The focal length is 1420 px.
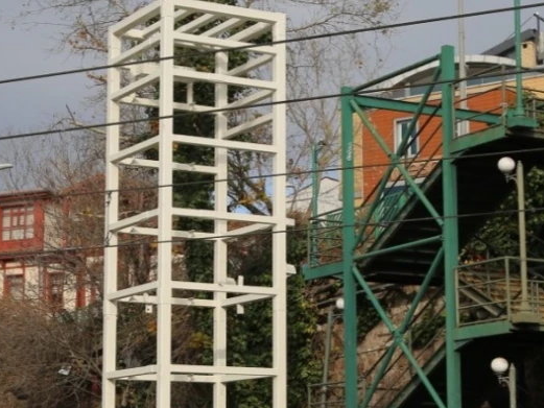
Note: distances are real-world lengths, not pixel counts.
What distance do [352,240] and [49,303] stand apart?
15370 millimetres

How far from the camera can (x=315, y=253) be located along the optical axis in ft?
81.2

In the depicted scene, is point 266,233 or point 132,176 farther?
point 132,176

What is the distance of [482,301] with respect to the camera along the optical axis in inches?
800

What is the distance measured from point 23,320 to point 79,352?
201 centimetres

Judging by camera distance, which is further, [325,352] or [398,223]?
[325,352]

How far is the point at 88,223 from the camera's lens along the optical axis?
37193 mm

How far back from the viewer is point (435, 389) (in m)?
21.6

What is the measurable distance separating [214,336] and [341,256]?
2777mm

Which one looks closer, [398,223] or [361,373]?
[398,223]

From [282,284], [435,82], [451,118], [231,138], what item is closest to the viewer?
[435,82]

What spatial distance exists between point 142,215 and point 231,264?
6.75 metres

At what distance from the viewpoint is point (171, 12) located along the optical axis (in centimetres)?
2438

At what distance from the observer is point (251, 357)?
2775 centimetres

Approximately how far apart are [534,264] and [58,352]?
15229mm

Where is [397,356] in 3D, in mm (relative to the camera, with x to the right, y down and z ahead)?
(2269, 2762, 25638)

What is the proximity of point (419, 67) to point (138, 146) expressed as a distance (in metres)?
5.17

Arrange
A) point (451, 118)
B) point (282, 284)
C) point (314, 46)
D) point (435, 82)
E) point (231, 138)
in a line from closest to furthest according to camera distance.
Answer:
point (435, 82)
point (451, 118)
point (282, 284)
point (231, 138)
point (314, 46)

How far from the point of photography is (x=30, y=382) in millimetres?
34812

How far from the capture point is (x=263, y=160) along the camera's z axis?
113 ft

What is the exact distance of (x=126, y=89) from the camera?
24.9m

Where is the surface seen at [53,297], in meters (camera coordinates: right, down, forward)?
(-5.59, 2.41, 36.32)

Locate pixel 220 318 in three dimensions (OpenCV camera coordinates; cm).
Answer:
(-91, 203, 2508)
